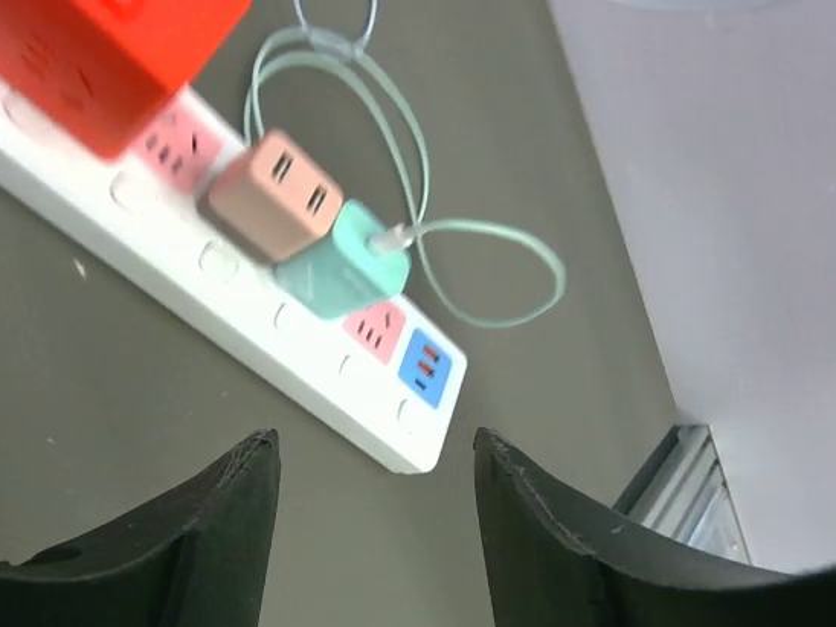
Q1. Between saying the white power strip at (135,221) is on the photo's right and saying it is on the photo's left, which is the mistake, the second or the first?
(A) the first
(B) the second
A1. (A) the first

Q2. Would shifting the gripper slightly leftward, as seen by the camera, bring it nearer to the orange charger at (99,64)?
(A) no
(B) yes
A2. (B) yes

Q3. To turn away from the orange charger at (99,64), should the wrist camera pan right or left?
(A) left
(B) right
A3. (B) right

